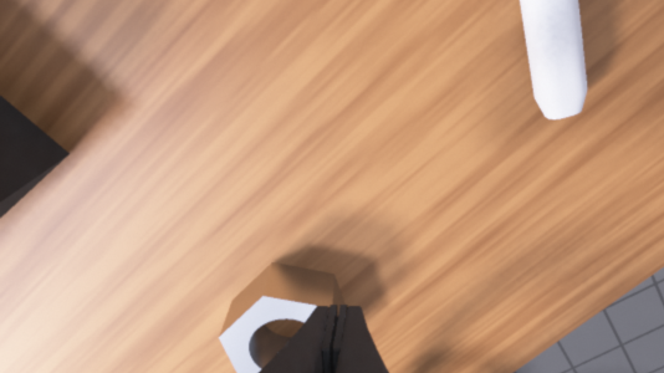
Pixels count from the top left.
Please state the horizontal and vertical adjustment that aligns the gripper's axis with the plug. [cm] right: 5.5 cm, up: 6.1 cm
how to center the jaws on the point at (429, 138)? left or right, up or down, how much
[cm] right: 2.3 cm, up: 2.3 cm
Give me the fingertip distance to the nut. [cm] 5.8 cm
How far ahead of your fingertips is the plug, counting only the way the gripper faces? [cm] 5.5 cm
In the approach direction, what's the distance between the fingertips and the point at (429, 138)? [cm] 6.7 cm
